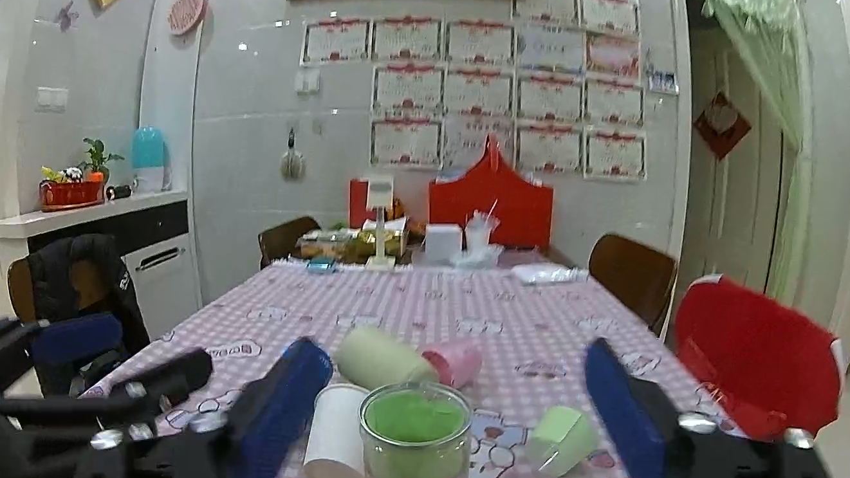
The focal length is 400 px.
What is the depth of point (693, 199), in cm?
221.7
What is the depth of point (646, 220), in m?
1.537
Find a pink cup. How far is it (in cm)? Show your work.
Pixel: (454, 358)
Opposite edges: (443, 341), (471, 381)
Apparent size = √((471 − 443)² + (381 − 341)²) = 49 px
True size ≈ 6.1 cm
Depth = focal length × true size ÷ apparent size = 400 × 6.1 ÷ 49 = 49.8 cm
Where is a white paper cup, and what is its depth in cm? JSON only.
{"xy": [332, 463], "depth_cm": 27.4}
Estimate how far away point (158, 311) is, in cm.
127.4
